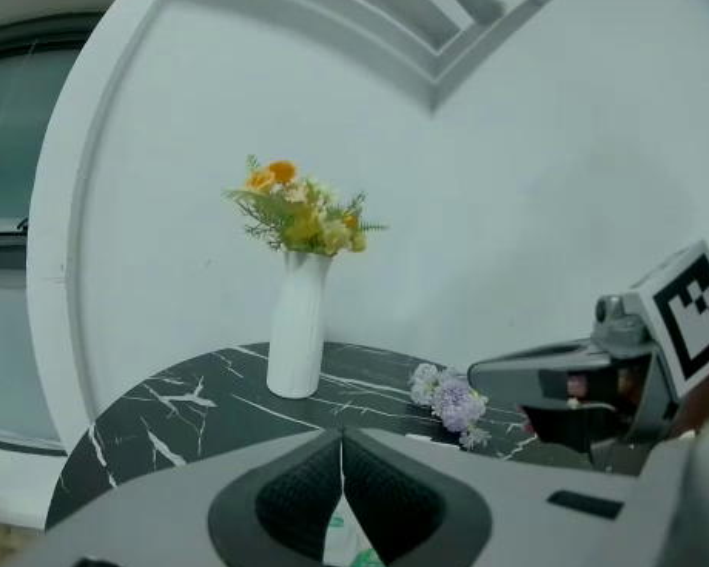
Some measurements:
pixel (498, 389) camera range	14.3 cm
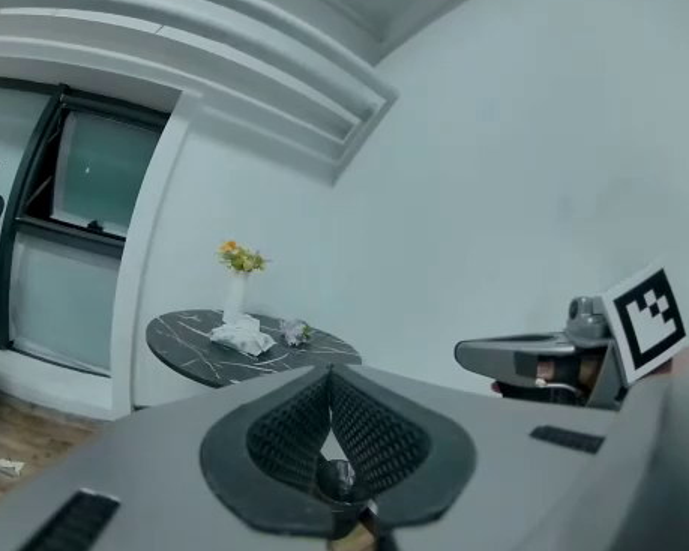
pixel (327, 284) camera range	129.8 cm
